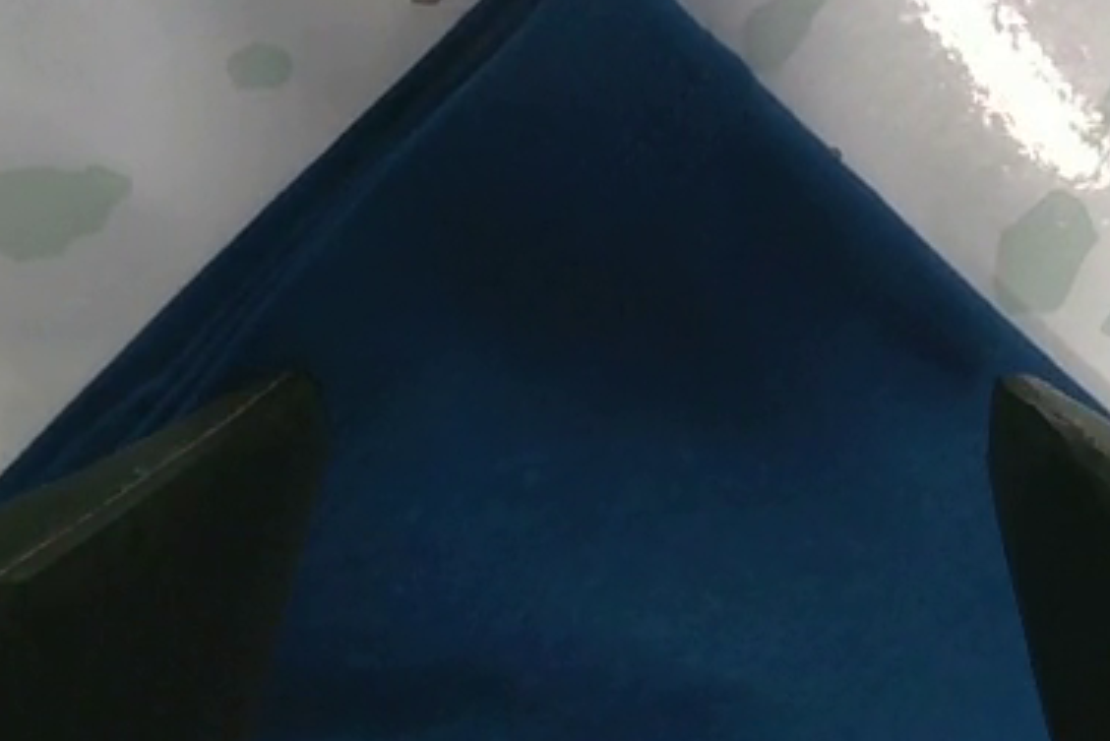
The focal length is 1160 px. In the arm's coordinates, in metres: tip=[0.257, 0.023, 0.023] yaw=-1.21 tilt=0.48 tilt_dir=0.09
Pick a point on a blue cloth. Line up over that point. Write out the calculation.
Blue cloth: at (650, 630)
Spot straight below the gripper: (639, 348)
Gap right in the image ≈ 0.001 m
Gap up in the image ≈ -0.048 m
Image right, in the arm's axes = (cos(yaw), sin(yaw)) = (cos(-1.21), sin(-1.21)) = (0.353, -0.936)
Image up, in the arm's axes = (-sin(yaw), cos(yaw)) = (0.936, 0.353)
Move = gap right * image right + gap up * image up = 0.001 * (0.353, -0.936) + (-0.048) * (0.936, 0.353) = (-0.045, -0.018) m
New position = tip + move = (0.257, 0.023) + (-0.045, -0.018) = (0.212, 0.005) m
Length of the move = sqrt((-0.045)^2 + (-0.018)^2) = 0.048 m
Lined up before moving (within 0.02 m)? 0.048 >= 0.02, so no
